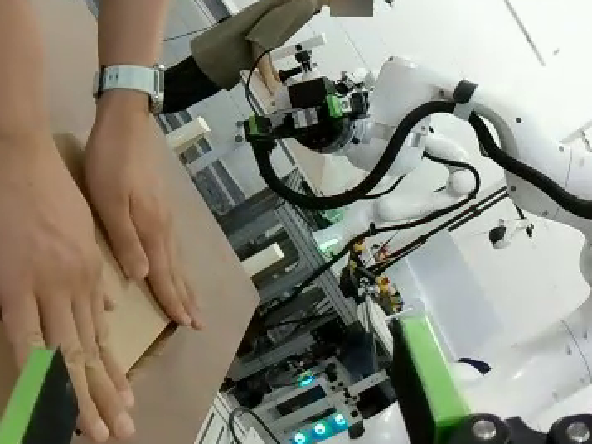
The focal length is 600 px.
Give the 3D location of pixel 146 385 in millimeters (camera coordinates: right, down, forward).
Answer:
(-139, 158, 549)

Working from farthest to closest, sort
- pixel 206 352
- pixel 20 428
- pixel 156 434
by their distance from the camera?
pixel 206 352, pixel 156 434, pixel 20 428

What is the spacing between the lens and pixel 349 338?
2736mm

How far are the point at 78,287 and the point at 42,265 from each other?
2.8cm

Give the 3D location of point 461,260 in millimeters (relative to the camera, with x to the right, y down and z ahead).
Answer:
(765, 185, 2704)

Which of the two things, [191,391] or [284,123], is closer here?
[191,391]

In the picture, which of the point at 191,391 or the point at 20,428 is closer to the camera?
the point at 20,428

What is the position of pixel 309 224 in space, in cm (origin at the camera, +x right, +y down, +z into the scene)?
(5.8, 1.1, 258.7)

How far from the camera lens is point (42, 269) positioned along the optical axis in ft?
0.97

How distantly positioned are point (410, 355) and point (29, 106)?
0.24 metres

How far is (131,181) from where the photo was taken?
0.43 metres

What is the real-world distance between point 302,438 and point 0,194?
2.63 metres

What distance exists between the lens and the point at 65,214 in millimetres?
309

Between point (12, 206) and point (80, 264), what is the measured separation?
51 mm

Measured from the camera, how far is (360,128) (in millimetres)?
772

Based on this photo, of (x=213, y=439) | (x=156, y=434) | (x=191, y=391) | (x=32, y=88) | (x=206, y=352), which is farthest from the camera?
(x=213, y=439)

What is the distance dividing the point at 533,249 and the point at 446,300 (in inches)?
68.58

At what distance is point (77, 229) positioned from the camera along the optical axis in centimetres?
31.6

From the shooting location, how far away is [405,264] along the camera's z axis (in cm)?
285.3

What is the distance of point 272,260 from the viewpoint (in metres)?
1.47

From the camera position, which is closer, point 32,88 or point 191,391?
point 32,88

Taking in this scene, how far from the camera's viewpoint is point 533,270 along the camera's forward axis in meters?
4.11

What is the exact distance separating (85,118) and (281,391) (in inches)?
83.14
